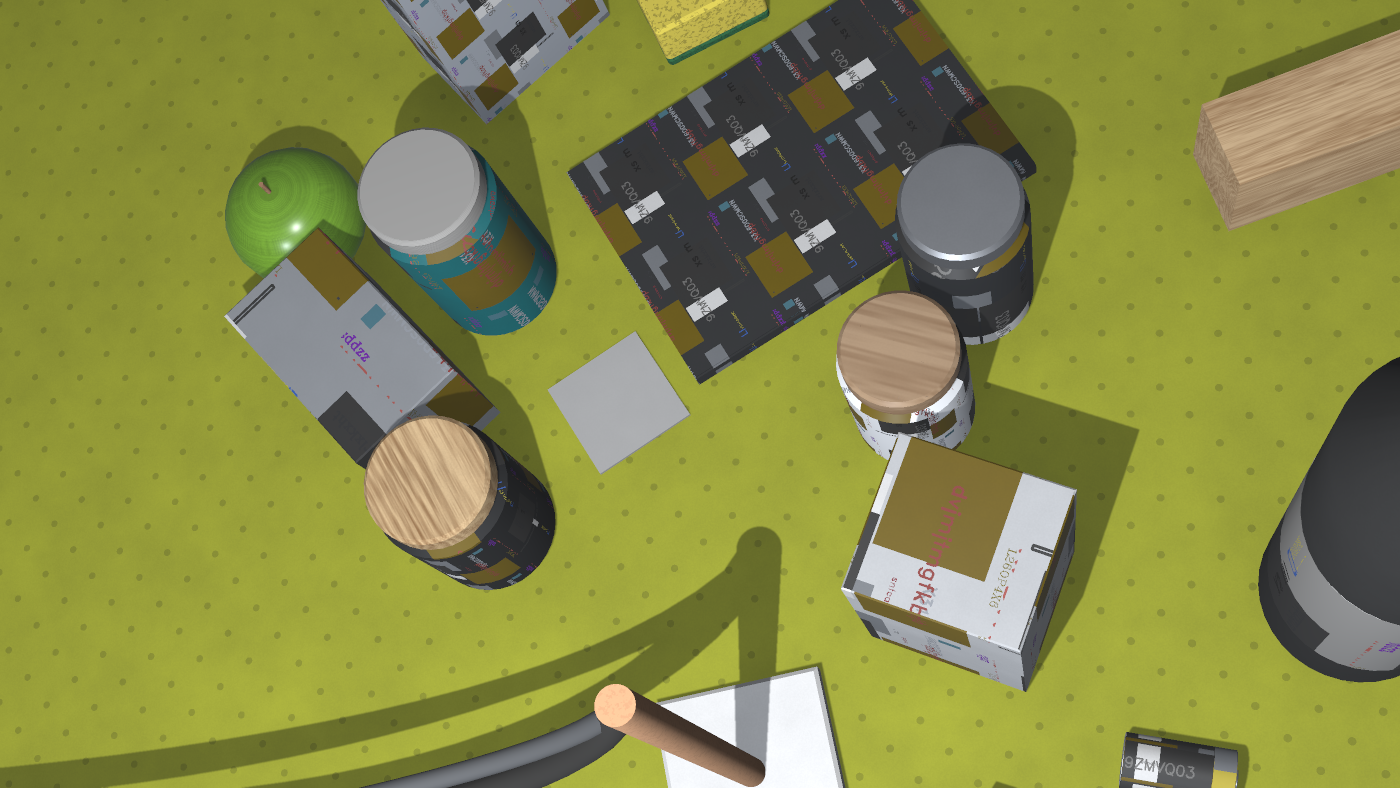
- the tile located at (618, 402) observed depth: 91.2 cm
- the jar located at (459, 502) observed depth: 79.9 cm
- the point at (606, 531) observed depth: 89.6 cm
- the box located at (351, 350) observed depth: 86.7 cm
